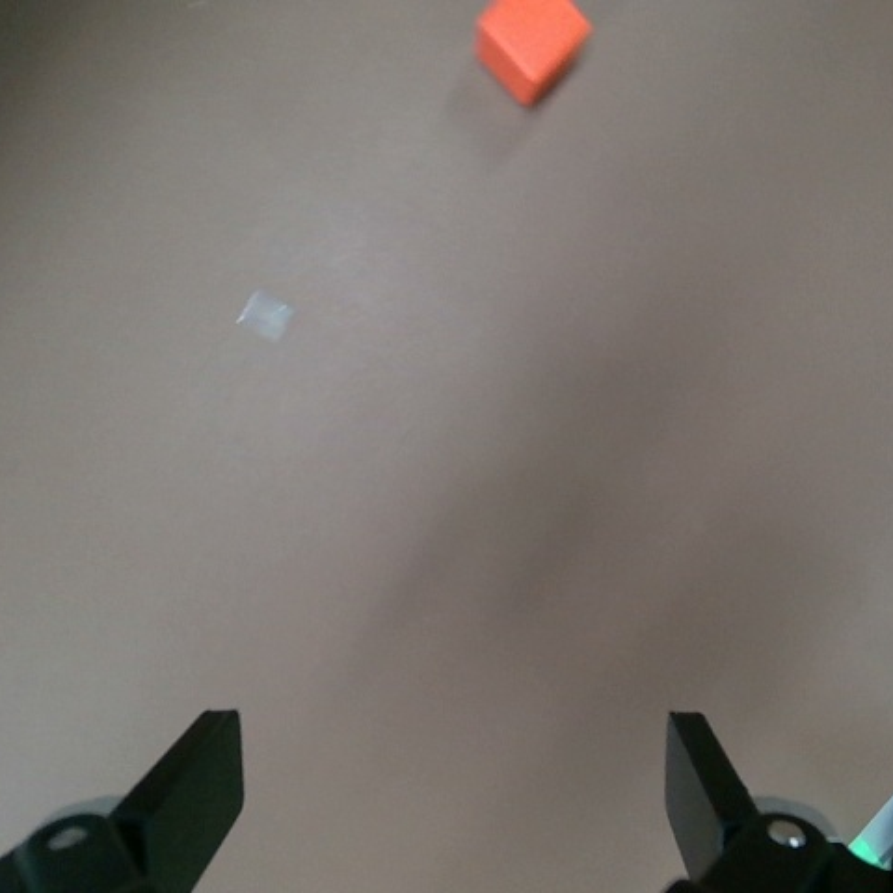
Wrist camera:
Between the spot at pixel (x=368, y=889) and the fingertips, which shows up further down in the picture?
The spot at pixel (x=368, y=889).

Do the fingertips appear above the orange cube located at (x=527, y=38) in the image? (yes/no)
No.

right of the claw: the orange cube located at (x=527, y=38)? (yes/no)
yes

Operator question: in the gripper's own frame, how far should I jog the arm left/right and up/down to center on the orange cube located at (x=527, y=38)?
2.5 cm to the right / 28.7 cm up.

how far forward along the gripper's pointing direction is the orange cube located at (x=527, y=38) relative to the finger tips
Approx. 29.1 cm.

